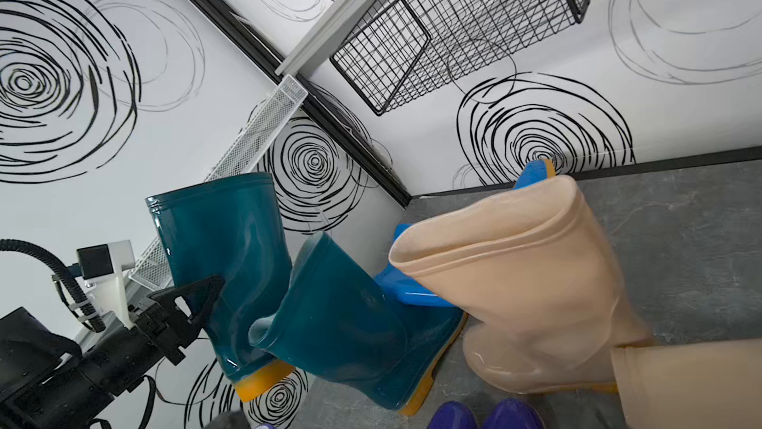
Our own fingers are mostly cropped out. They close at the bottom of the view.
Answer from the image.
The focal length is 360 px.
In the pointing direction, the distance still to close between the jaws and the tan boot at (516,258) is 15.6cm.
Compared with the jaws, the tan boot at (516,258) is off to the right.
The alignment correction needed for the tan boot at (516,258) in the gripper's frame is 7.1cm right and 4.8cm down.
